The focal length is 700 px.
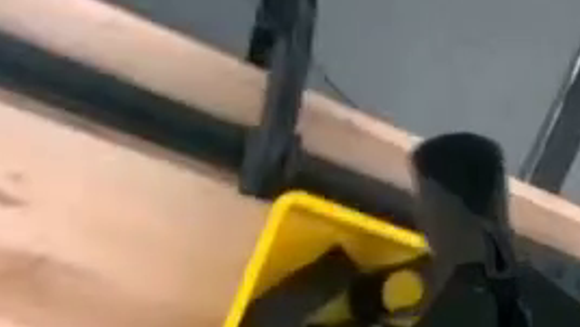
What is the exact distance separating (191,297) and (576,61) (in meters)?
1.08

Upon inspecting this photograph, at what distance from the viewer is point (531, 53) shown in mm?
1205

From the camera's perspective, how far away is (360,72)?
1.17 m

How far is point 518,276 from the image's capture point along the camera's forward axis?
9.5 centimetres

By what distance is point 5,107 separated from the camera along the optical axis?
317mm

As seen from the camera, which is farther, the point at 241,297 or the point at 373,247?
the point at 373,247

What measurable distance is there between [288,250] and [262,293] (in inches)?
0.88

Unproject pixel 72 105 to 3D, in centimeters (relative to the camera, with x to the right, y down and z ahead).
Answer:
(-8.8, -2.4, 31.8)

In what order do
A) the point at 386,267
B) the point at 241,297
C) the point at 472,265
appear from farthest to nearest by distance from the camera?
the point at 386,267 → the point at 241,297 → the point at 472,265

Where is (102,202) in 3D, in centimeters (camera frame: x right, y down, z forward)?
(-7.9, 1.7, 32.8)

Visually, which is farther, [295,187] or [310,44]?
[295,187]

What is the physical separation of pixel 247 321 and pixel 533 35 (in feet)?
3.44

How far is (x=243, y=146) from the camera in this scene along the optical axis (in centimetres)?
31.7

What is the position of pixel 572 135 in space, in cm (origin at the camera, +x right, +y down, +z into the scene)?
(52.3, -5.3, 123.7)

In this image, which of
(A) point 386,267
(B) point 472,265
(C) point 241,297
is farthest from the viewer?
(A) point 386,267

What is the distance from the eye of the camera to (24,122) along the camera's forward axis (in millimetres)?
319

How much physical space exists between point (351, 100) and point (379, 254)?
2.830 feet

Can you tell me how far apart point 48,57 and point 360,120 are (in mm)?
135

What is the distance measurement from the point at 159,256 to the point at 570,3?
3.571ft

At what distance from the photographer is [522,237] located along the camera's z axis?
1.126ft

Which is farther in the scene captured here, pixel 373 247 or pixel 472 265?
pixel 373 247

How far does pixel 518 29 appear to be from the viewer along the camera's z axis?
119.7cm

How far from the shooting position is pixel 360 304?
0.32 metres
